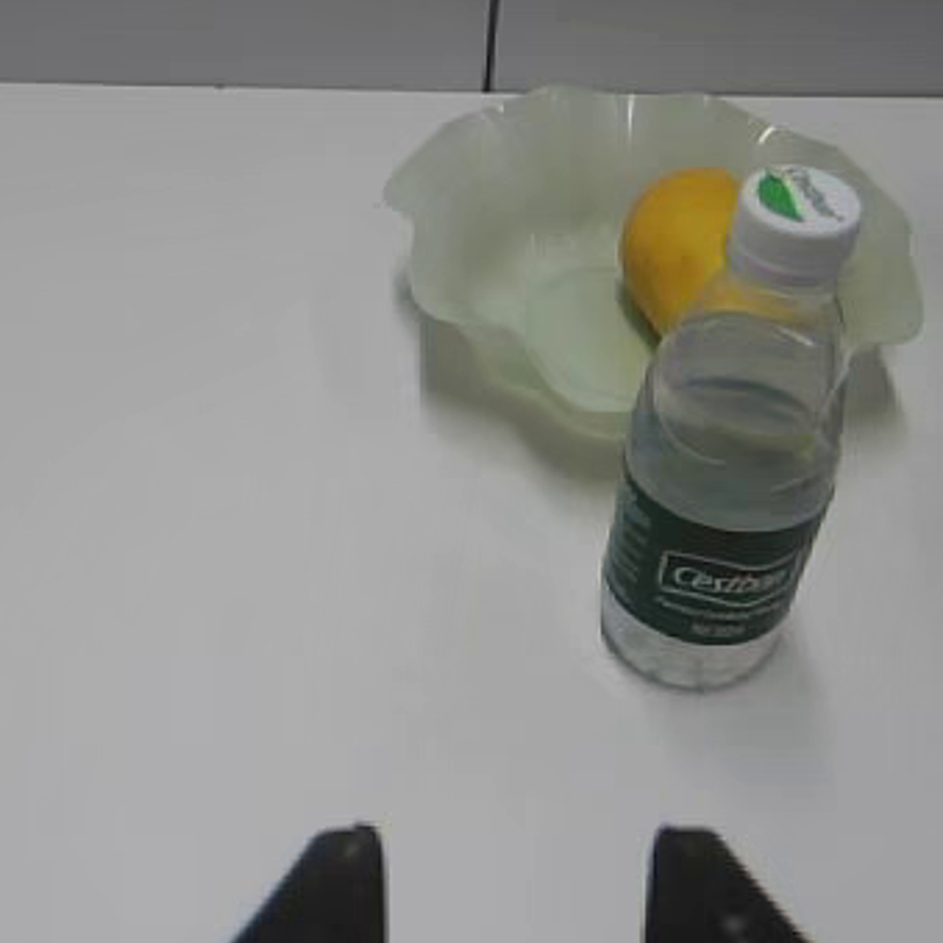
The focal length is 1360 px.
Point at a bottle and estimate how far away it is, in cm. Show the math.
Pixel: (732, 452)
Opposite edges: (636, 407), (838, 444)
Apparent span = sqrt((838 - 636)^2 + (444 - 407)^2) = 205 px
Actual span: about 5.7 cm
Distance = focal length * actual span / apparent span = 1360 * 5.7 / 205 = 37.8 cm
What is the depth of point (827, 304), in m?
0.35
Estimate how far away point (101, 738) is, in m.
0.42
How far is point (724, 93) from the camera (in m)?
0.72
